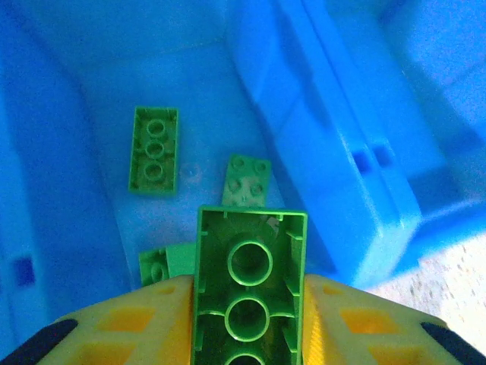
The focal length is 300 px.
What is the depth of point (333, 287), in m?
0.08
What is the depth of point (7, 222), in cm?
10.9
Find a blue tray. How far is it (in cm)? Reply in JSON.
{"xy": [358, 94], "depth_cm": 14.0}
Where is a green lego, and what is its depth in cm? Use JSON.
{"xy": [250, 250], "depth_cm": 9.0}
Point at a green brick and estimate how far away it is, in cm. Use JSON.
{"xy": [247, 180], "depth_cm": 21.6}
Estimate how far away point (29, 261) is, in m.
0.11
